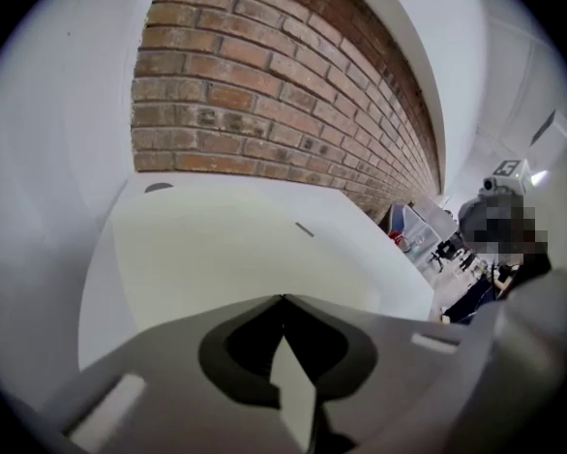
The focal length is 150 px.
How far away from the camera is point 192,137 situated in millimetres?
291

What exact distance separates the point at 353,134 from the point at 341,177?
8.17 inches

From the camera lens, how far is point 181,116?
245 mm

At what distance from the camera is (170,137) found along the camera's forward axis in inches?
10.40

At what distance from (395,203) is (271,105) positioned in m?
1.009

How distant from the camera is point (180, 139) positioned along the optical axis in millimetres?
279

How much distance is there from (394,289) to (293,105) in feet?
1.854

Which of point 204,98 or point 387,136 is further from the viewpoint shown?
point 387,136

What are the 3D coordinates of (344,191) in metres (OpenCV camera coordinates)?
(0.333, -0.193, 0.745)

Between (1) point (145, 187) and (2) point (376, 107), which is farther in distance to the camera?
(2) point (376, 107)

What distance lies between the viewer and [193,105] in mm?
242

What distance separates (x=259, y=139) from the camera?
0.379m

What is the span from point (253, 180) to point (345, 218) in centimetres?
33.6

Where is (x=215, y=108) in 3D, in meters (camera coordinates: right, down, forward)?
(-0.161, -0.283, 0.270)

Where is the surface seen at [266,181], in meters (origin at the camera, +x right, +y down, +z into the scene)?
(-0.056, -0.153, 0.472)

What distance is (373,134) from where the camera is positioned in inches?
21.29

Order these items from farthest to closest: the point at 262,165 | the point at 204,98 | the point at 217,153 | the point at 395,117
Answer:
the point at 395,117 → the point at 262,165 → the point at 217,153 → the point at 204,98

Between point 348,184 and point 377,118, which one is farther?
point 348,184

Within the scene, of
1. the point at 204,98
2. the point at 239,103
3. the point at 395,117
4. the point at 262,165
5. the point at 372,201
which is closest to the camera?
the point at 204,98

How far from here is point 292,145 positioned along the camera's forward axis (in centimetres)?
43.7

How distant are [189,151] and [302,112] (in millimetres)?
340

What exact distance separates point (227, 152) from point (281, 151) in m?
0.168

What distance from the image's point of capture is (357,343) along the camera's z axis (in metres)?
0.044
